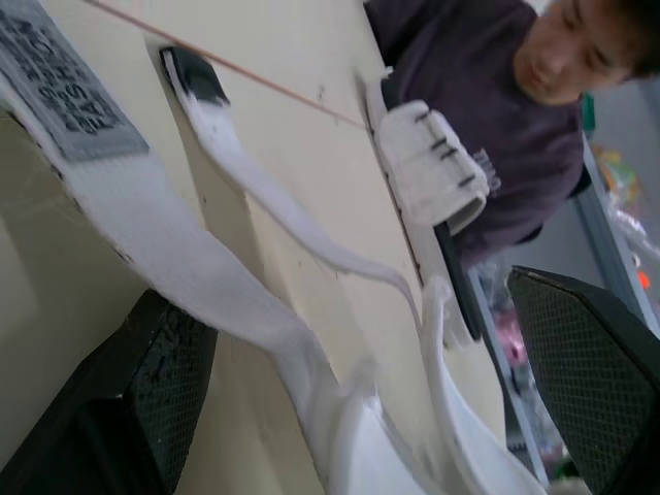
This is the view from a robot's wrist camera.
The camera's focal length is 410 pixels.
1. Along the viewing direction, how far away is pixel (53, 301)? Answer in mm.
73 mm
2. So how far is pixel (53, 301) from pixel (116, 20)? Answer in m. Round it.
0.09 m
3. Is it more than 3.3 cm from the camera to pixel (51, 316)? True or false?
true
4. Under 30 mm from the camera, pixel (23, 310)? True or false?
false
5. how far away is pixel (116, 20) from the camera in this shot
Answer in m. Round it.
0.12 m
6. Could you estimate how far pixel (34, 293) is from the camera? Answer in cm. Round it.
7 cm
